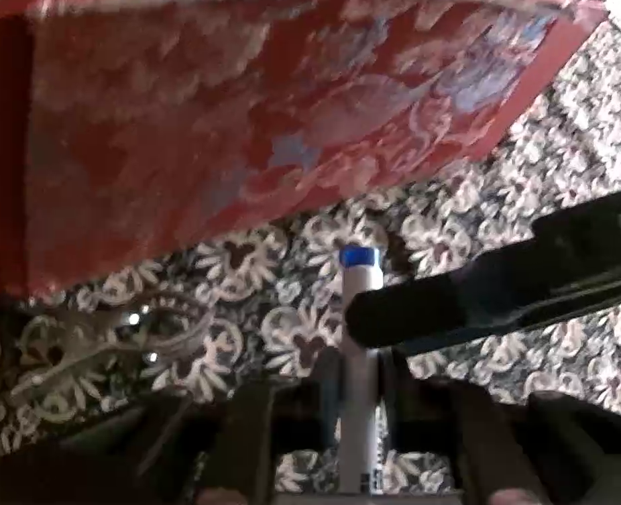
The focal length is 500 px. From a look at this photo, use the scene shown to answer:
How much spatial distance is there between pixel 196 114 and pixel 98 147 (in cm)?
2.9

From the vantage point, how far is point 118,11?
0.091 meters

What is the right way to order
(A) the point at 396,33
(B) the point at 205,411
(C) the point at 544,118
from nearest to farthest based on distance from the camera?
1. (B) the point at 205,411
2. (A) the point at 396,33
3. (C) the point at 544,118

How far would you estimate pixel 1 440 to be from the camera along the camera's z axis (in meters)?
0.149

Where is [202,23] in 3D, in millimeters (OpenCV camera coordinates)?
(-26, -52, 106)

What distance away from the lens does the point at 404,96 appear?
18.2 cm

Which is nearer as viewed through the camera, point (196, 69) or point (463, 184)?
point (196, 69)

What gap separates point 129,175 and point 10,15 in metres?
0.071

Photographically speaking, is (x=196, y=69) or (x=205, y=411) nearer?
(x=205, y=411)

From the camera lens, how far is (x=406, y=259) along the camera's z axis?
0.793 feet

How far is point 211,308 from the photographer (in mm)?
202

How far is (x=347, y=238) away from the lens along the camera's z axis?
238mm

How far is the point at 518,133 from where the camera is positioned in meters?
0.323

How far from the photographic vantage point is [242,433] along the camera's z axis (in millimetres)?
80

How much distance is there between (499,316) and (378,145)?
103mm

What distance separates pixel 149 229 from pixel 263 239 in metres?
0.059

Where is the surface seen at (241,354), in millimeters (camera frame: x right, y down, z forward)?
(-28, 41, 197)

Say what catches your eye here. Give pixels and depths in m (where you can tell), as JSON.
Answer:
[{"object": "red box", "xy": [235, 125], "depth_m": 0.149}, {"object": "floral tabletop", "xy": [524, 218]}, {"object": "whiteboard marker", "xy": [362, 278], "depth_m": 0.160}]
